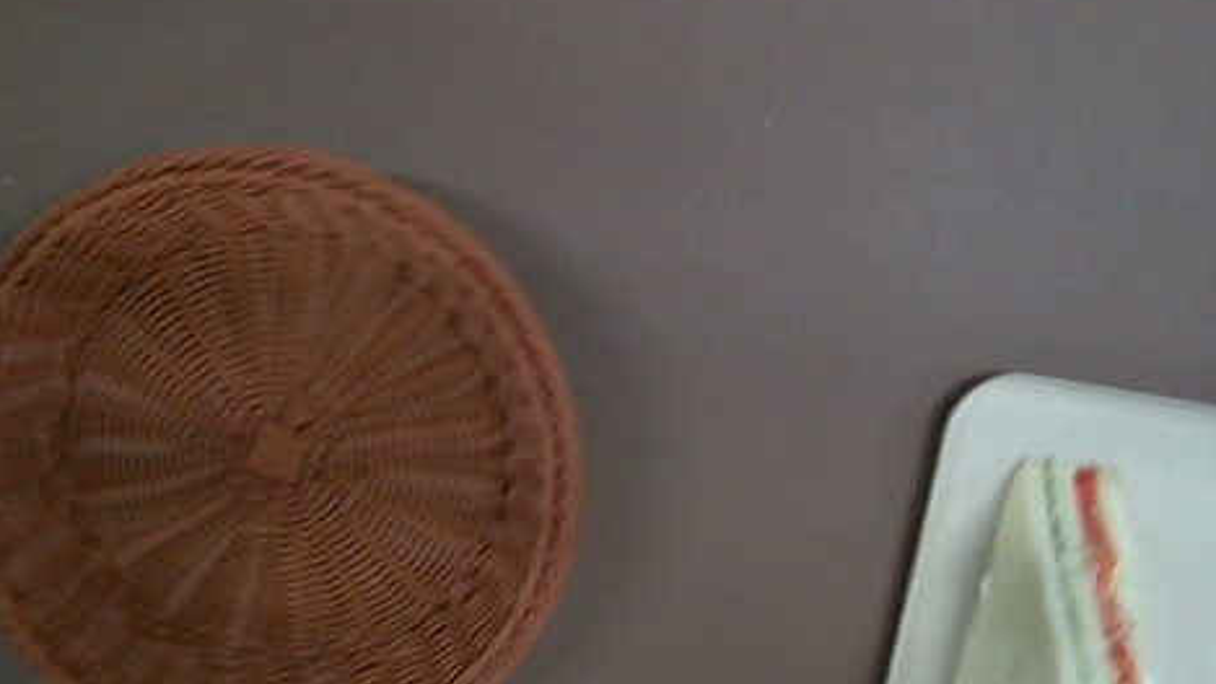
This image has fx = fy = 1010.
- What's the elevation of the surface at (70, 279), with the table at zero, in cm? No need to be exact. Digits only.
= 4
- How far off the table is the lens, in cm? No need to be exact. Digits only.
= 50
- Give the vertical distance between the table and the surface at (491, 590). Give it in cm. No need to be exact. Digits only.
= 3
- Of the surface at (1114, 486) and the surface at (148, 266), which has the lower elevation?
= surface at (1114, 486)
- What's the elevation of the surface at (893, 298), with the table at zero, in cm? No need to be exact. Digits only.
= 0
